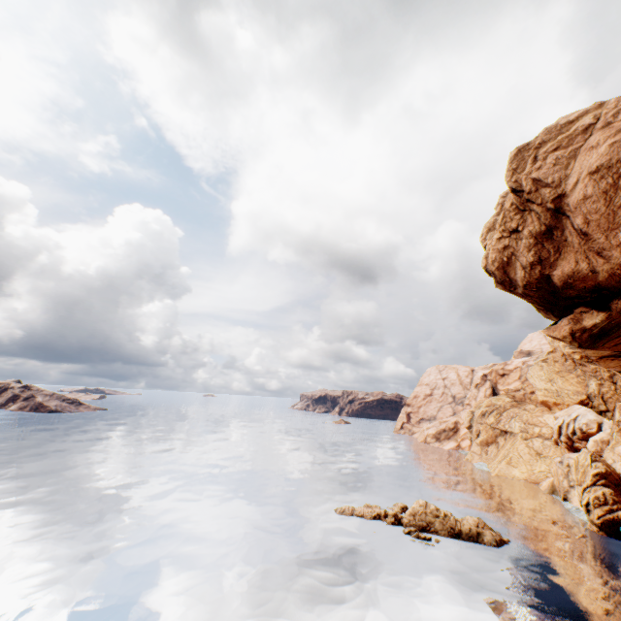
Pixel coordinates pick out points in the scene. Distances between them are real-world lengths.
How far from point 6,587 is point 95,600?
6305 millimetres

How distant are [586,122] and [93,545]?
4752 cm

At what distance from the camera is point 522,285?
896 inches

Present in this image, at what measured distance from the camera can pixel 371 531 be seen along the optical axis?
32.0m

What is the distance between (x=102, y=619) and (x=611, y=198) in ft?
120

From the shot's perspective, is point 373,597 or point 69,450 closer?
point 373,597

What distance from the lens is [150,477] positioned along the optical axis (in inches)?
1764

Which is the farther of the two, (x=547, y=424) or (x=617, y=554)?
(x=547, y=424)

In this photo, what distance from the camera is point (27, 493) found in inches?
1427

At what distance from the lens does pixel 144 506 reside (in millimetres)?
34406

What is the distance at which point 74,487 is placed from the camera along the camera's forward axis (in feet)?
128

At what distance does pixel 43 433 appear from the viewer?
73375mm

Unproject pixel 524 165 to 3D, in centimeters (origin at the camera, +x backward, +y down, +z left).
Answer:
(-2178, -1018, -1501)

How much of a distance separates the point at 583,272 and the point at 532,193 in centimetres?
638

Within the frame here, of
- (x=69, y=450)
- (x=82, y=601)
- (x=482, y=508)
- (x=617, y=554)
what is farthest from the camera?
(x=69, y=450)

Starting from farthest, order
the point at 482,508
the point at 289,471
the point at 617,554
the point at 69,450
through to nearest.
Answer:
the point at 69,450 > the point at 289,471 > the point at 482,508 > the point at 617,554

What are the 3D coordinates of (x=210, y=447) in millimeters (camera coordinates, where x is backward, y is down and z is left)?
(-68875, 30456, 22277)

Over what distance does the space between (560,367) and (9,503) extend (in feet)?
298

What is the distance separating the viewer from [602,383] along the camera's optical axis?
174 feet

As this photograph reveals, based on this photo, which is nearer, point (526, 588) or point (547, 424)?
point (526, 588)

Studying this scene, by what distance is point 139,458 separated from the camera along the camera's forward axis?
5562 centimetres

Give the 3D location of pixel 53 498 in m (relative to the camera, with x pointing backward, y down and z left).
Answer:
(-35.38, 21.39, 29.24)

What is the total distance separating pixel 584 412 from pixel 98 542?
231 feet
